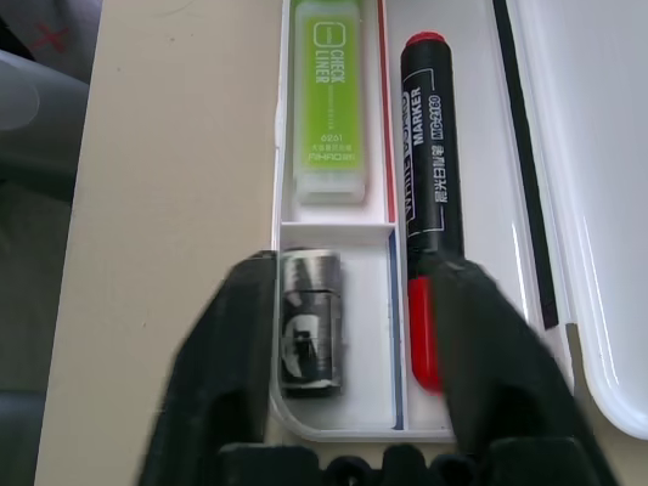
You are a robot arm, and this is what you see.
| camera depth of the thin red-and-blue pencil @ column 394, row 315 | 14.9 centimeters |
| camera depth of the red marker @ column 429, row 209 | 15.0 centimeters |
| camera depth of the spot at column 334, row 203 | 16.0 centimeters |
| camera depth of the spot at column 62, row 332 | 14.7 centimeters |
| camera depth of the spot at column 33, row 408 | 29.4 centimeters |
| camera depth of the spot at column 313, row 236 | 15.5 centimeters |
